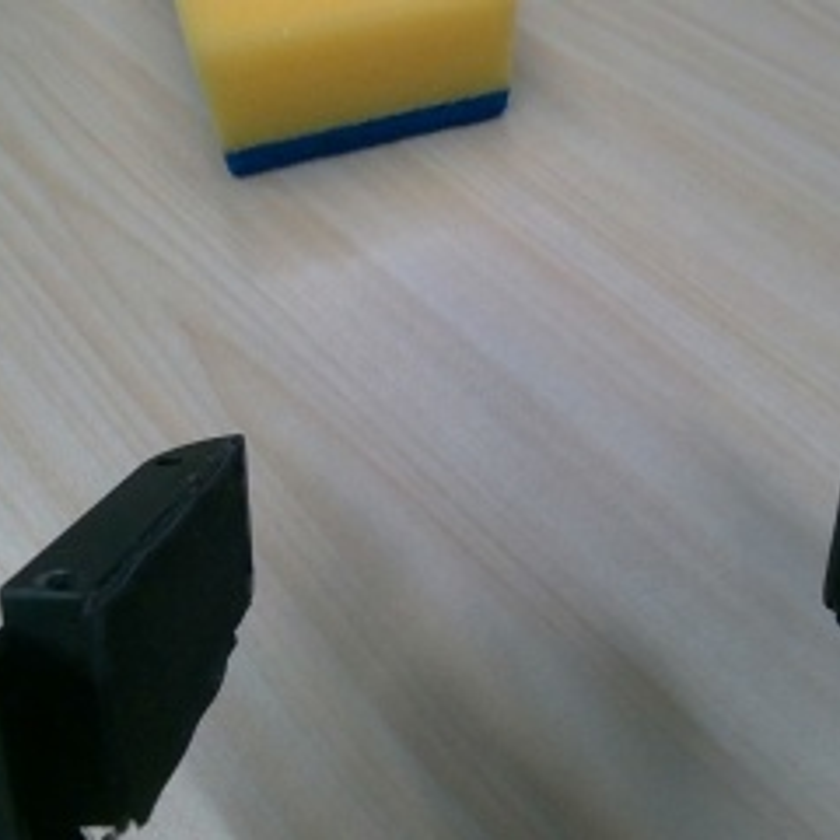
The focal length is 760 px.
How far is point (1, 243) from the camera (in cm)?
16.6
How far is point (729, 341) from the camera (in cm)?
16.0
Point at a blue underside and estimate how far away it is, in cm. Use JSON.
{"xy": [463, 113], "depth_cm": 18.1}
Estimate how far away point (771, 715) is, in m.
0.129
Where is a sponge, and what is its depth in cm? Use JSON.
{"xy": [334, 78], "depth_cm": 16.0}
